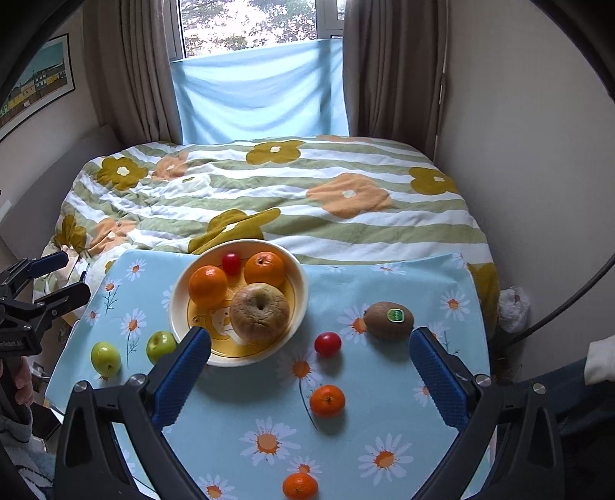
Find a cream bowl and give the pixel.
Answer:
(298, 292)

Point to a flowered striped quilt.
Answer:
[288,192]

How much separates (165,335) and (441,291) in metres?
0.402

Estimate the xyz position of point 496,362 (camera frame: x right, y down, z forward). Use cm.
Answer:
(66.3, 35.0, 57.6)

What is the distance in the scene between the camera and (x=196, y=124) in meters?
1.289

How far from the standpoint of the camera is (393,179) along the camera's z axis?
2.810ft

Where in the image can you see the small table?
(439, 425)

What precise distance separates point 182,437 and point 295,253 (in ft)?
1.672

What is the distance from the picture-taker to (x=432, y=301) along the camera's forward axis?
31.7cm

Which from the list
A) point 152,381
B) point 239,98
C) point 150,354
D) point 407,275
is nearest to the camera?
point 152,381

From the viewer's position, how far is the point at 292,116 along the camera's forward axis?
50.81 inches

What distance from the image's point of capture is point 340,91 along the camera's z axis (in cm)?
116.9

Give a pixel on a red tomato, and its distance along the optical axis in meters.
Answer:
(328, 343), 0.266 meters

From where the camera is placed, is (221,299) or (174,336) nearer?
(174,336)

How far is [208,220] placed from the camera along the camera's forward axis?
75.8cm

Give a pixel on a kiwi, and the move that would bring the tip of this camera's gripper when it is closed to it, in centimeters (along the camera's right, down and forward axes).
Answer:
(388, 320), offset (9.6, 3.3, 14.0)

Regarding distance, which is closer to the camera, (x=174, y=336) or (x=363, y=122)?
(x=174, y=336)

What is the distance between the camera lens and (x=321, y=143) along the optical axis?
103.7cm

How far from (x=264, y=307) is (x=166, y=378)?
0.191m

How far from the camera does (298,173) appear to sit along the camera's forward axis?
89.8 centimetres

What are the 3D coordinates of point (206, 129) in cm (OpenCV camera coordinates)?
(-69.8, -91.5, 133.0)

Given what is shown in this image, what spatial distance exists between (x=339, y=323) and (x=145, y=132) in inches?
66.41

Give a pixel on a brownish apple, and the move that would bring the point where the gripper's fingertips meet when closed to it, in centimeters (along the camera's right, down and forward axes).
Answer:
(260, 312), offset (-5.3, 1.8, 12.1)
